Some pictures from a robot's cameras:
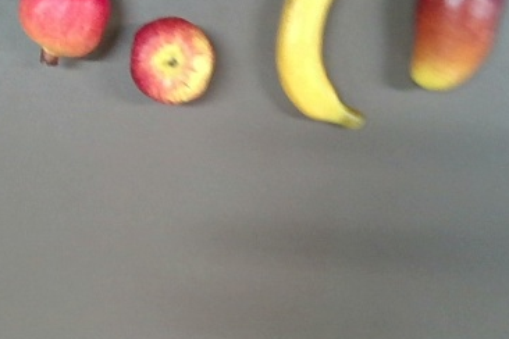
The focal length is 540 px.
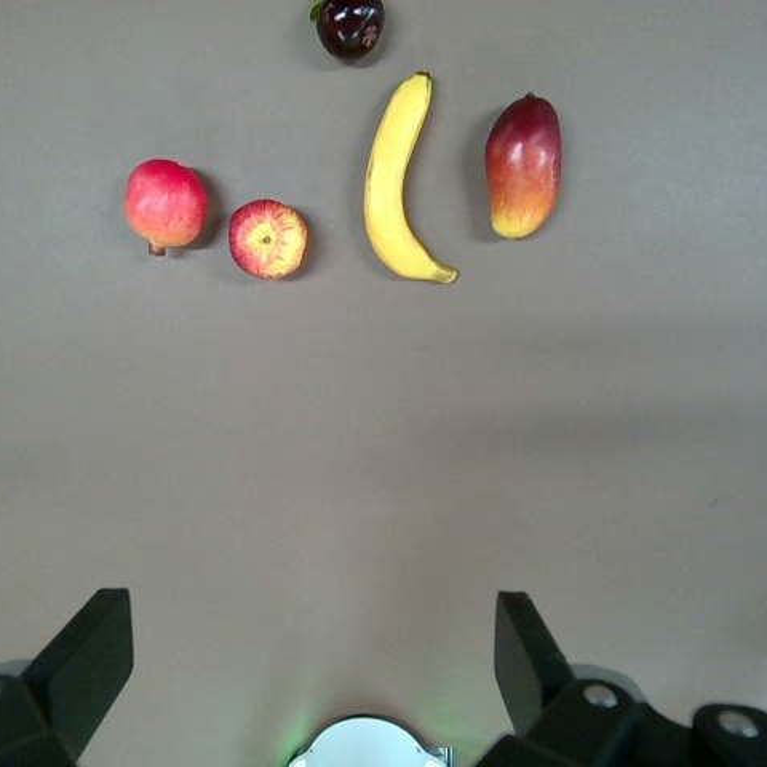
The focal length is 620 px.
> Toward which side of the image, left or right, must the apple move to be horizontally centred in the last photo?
right
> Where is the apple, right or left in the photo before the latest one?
left
